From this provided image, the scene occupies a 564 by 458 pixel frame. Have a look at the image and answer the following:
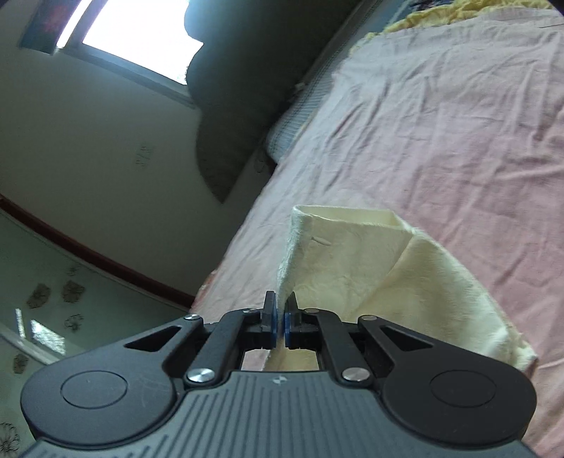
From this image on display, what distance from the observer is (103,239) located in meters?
1.418

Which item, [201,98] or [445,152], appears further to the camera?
[201,98]

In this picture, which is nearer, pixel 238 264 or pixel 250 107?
pixel 238 264

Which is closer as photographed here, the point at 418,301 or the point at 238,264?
the point at 418,301

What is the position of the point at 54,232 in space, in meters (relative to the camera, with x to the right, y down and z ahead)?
(-1.545, -0.030, 1.303)

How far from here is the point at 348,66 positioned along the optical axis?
0.557 meters

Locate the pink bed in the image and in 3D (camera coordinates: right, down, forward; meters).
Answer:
[440,123], at (0.182, -0.130, 0.241)

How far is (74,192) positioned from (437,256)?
1791 millimetres

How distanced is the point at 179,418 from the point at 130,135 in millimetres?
1523

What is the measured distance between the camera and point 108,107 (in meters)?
1.091

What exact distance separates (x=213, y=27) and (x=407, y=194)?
1312mm

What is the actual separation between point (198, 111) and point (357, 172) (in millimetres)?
1153

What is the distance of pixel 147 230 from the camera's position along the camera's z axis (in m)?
1.454

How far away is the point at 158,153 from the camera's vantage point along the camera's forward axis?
1.271 metres

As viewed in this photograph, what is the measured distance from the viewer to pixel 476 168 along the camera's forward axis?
0.605 ft

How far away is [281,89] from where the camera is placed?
46.41 inches

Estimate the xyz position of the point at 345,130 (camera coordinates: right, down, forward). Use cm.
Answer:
(11.5, -19.0, 43.7)

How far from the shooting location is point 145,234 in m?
1.459
